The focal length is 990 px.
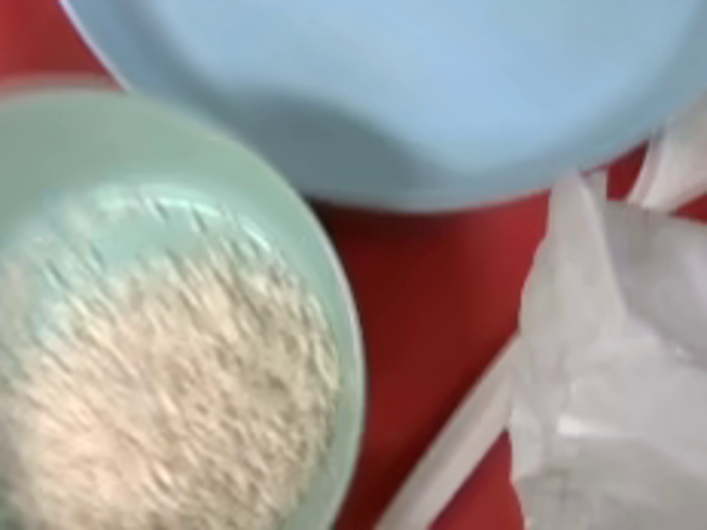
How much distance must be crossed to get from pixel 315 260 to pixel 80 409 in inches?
2.94

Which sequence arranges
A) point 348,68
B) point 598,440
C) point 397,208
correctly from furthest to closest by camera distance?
1. point 348,68
2. point 397,208
3. point 598,440

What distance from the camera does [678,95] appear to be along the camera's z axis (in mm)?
223

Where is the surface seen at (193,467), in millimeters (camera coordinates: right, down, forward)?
(-37, 48, 244)

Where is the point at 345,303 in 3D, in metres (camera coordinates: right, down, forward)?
(-0.001, 0.008, 0.201)

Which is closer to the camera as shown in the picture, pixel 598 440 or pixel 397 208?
pixel 598 440

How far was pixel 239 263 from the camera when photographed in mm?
250

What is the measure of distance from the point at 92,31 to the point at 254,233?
5.8 centimetres

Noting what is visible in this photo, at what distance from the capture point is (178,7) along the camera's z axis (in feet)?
0.842

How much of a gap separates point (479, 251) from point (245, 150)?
69 mm

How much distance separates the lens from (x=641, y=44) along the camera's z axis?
9.37 inches

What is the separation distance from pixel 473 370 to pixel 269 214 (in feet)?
0.204

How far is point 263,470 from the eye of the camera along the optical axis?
0.241m

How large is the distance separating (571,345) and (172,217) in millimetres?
149

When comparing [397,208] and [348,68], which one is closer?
[397,208]

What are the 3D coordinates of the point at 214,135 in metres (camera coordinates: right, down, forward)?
(-0.027, -0.026, 0.207)

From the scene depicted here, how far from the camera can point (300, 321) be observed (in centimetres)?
24.6

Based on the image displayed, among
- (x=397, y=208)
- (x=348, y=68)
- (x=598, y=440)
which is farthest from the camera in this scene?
(x=348, y=68)

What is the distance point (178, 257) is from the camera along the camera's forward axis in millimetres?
252

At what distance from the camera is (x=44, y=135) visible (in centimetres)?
22.5

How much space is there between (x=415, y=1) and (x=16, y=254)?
0.115 m

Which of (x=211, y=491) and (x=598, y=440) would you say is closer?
(x=598, y=440)

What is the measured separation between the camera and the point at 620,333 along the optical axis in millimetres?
117
